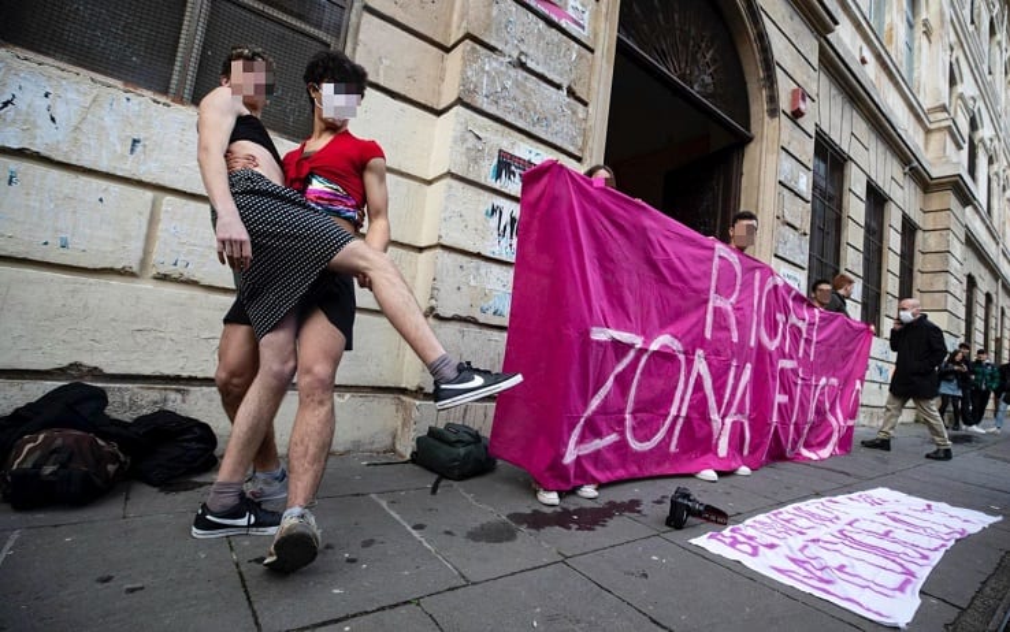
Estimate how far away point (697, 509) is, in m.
2.279
